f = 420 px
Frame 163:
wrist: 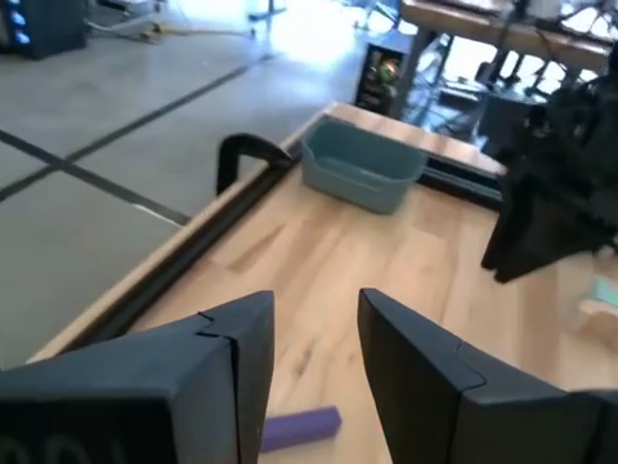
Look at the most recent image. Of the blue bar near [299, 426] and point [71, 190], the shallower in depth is the blue bar near [299, 426].
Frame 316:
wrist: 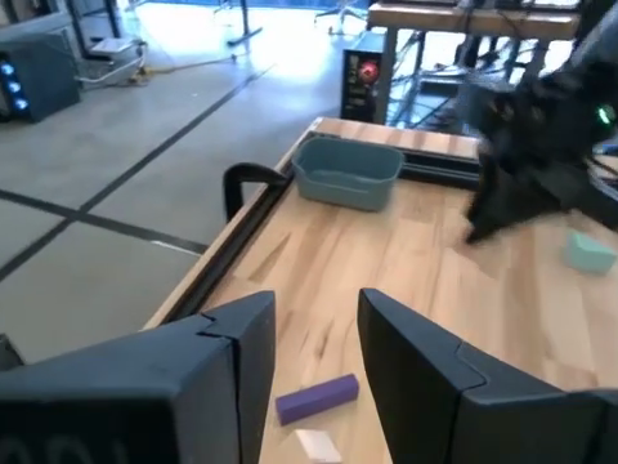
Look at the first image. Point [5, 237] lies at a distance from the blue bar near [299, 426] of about 6 feet.
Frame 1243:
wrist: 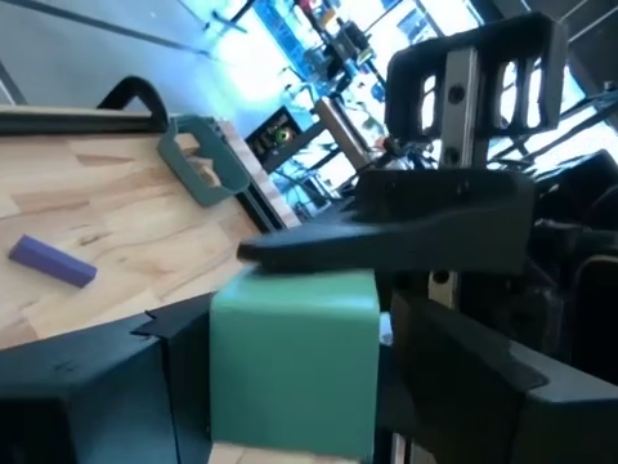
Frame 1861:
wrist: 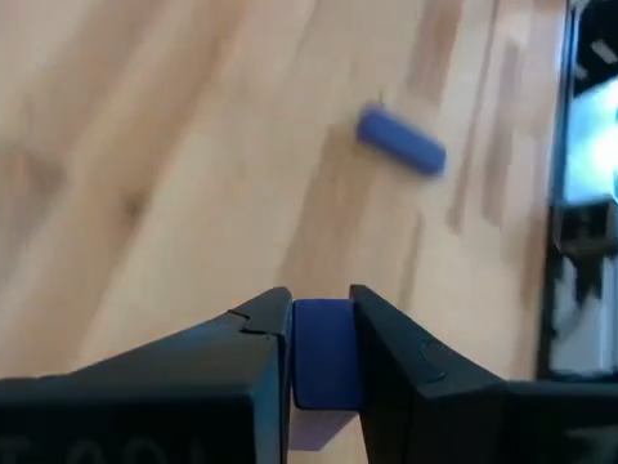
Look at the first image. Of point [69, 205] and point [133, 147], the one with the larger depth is point [133, 147].
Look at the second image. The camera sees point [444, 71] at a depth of 10 feet.
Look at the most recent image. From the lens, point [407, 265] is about 1 foot away.
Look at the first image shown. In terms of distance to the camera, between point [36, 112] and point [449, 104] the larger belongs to point [449, 104].
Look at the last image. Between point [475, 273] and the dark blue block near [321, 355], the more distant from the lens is point [475, 273].
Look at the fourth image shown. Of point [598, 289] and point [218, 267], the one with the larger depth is point [598, 289].
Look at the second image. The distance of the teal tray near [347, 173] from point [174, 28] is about 16 feet.
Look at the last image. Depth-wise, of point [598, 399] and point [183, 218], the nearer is point [598, 399].
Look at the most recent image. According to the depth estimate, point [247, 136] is 1 foot from the camera.
